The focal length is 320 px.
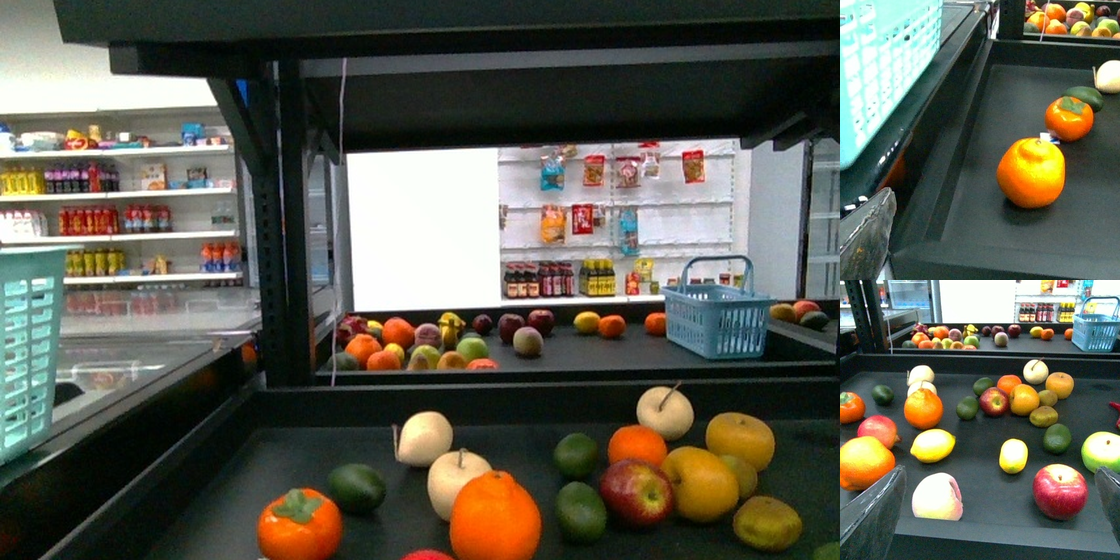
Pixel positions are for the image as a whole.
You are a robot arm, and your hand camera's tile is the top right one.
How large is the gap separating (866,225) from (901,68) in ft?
0.87

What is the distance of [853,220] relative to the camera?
0.269 ft

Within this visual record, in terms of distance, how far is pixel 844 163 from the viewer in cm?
23.5

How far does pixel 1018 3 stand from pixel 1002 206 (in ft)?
3.37

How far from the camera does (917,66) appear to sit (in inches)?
15.04

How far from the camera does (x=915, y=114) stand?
332mm

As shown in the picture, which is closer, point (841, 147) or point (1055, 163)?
point (841, 147)

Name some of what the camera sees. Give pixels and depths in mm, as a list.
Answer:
- orange (1031, 171): 416 mm

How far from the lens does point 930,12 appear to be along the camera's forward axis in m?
0.41

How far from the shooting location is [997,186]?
48.7 centimetres

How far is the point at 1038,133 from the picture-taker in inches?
24.92

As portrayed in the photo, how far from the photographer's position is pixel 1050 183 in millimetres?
418

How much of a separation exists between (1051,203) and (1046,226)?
4.8 centimetres

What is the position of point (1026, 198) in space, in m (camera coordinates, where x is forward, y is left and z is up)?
(0.422, -0.062, -0.079)

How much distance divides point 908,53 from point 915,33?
27mm

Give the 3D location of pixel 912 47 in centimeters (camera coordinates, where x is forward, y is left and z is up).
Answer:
(35.4, 7.5, 10.4)

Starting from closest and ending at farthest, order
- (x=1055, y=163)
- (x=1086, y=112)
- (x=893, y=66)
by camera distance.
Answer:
(x=893, y=66) → (x=1055, y=163) → (x=1086, y=112)

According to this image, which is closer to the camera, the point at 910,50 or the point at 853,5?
the point at 853,5
